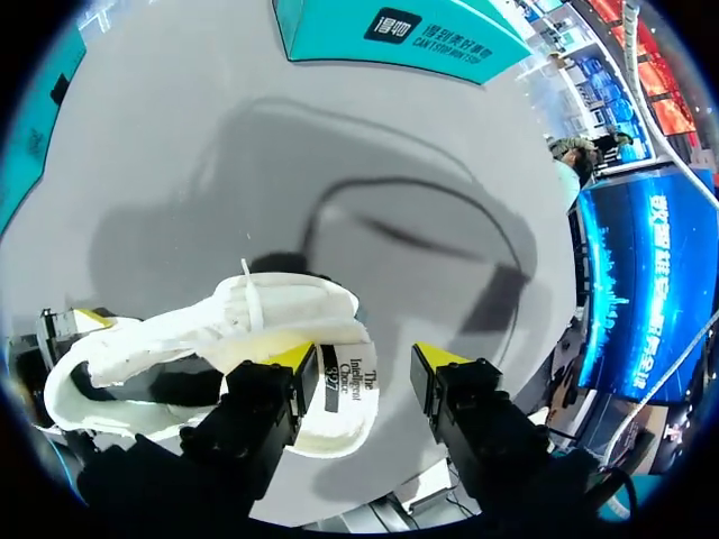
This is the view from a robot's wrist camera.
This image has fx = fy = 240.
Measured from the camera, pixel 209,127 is 17.2 cm away.
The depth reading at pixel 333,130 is 22.0 cm.
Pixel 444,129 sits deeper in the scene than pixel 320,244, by 6.4 cm.
